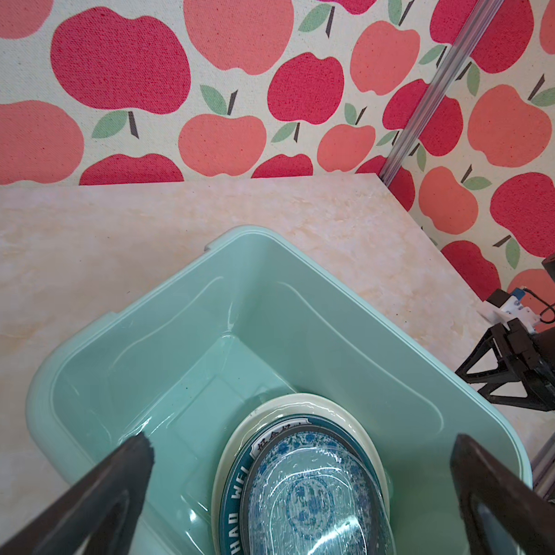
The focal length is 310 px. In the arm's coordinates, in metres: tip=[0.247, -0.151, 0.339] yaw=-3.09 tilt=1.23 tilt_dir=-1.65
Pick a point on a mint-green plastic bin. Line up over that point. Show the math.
Mint-green plastic bin: pixel (252, 328)
Going straight down, the gripper lands at: (199, 536)
Error right in the picture ~ 0.024 m
Error up in the picture ~ 0.209 m
Picture right, in the arm's axes = (cos(yaw), sin(yaw)) = (cos(-3.09), sin(-3.09)) = (-0.999, -0.052)
Picture up, in the arm's axes = (-sin(yaw), cos(yaw)) = (0.052, -0.999)
Move = error right * picture right + error up * picture up = 0.024 * (-0.999, -0.052) + 0.209 * (0.052, -0.999) = (-0.013, -0.210) m
New position = tip + move = (0.247, -0.151) + (-0.013, -0.210) = (0.234, -0.361) m
Length of the move = sqrt((-0.013)**2 + (-0.210)**2) = 0.210 m
Already lined up (within 0.02 m)? 0.210 >= 0.02, so no
